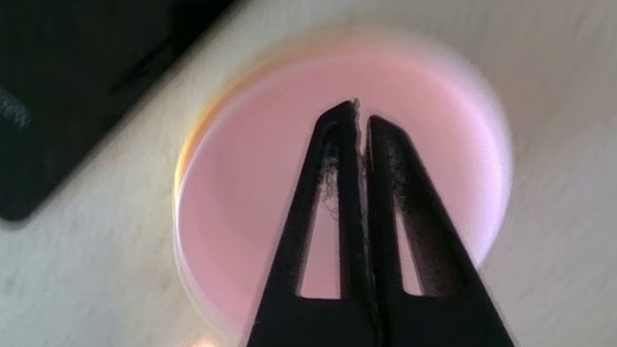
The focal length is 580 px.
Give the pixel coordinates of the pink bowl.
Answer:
[251, 166]

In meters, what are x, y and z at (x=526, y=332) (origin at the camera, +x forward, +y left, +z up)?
(0.286, -0.106, -0.077)

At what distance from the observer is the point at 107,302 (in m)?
0.273

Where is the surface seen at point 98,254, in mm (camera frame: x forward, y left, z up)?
(263, 94, -36)

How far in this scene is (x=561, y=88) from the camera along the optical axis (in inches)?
9.93

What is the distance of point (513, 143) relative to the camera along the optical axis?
25.5 centimetres

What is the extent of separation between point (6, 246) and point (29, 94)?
0.239ft

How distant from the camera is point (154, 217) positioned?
0.259 m

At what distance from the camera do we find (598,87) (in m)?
0.255

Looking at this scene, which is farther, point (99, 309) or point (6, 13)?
point (99, 309)

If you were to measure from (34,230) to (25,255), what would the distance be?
13 millimetres

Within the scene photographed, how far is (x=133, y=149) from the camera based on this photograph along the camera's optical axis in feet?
0.808

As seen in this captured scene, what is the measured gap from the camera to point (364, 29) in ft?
0.785

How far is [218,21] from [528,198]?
15.6 cm

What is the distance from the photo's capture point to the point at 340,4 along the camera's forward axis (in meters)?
0.234

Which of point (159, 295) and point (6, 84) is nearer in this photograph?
point (6, 84)

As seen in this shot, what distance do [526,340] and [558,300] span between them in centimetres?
2.6
